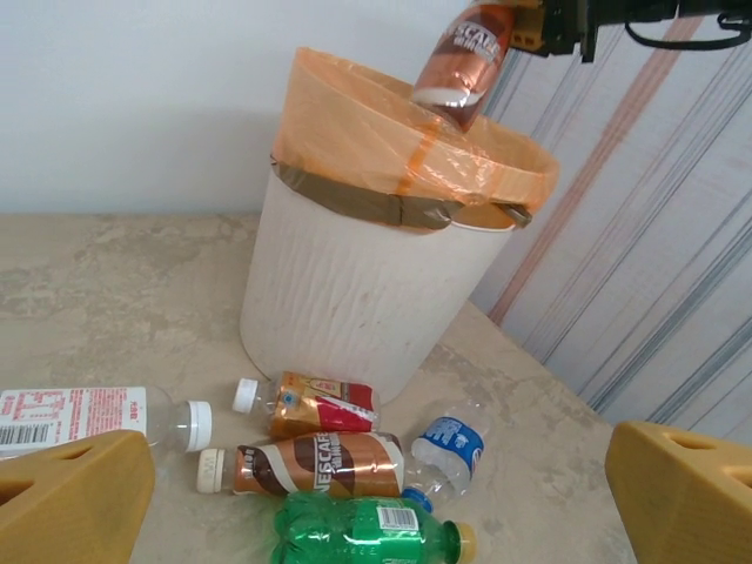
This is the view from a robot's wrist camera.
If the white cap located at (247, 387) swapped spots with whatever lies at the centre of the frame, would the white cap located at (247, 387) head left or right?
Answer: Right
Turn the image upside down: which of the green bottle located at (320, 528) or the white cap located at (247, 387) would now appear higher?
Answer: The green bottle
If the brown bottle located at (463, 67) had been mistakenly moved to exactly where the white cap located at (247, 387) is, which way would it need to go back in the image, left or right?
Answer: Right
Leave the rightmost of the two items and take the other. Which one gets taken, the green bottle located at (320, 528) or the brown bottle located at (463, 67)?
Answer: The green bottle
